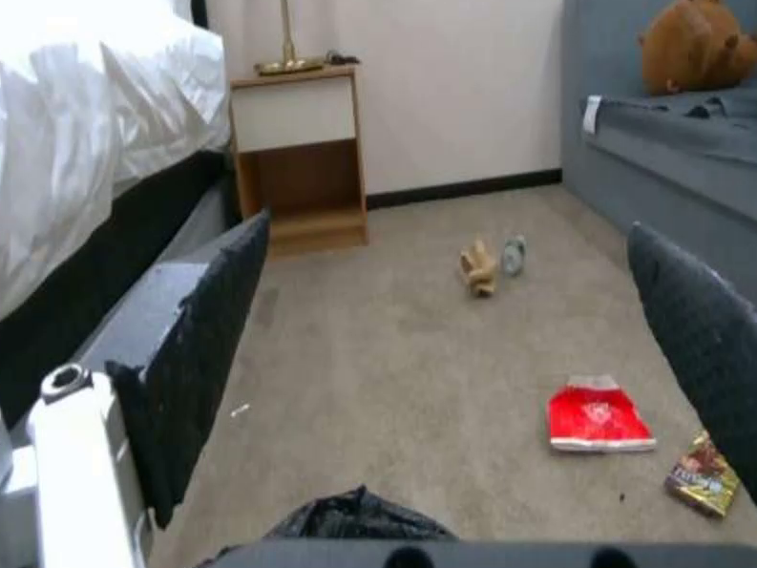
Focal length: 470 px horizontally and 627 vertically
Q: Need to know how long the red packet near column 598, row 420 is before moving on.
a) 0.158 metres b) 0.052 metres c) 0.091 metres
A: a
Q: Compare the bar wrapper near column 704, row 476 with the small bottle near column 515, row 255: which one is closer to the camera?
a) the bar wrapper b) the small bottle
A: a
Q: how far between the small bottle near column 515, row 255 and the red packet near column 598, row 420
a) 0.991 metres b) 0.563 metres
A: b
